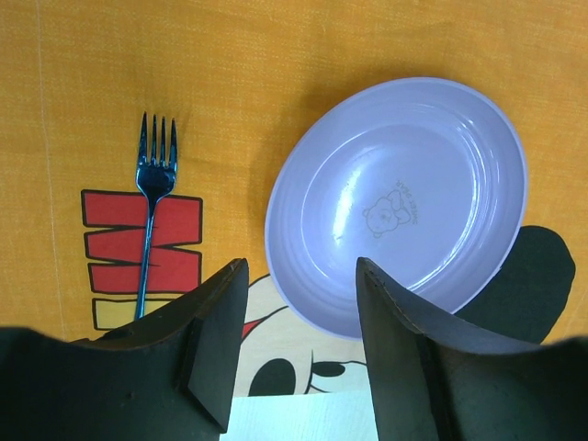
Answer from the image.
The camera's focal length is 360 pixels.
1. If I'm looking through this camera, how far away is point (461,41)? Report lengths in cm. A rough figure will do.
~24 cm.
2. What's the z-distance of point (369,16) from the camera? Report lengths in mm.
~219 mm.
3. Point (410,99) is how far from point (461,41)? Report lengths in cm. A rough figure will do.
~6 cm.
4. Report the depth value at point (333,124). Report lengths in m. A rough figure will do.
~0.22 m.
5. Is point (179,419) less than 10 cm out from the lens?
Yes.
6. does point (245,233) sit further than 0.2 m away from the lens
Yes.
